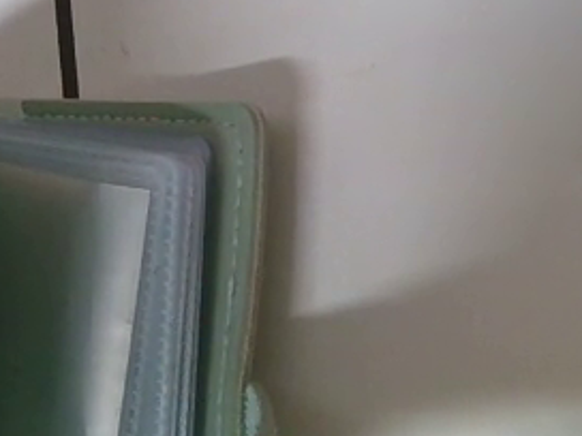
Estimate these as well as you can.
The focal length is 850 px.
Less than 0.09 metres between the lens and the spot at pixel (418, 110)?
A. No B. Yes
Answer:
A
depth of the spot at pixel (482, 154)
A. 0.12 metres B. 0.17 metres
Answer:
A
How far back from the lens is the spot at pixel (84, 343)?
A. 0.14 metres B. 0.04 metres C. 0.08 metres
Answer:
A
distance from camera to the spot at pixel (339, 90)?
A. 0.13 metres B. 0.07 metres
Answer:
A
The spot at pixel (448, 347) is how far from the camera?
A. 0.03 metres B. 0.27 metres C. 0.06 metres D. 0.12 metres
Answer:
D
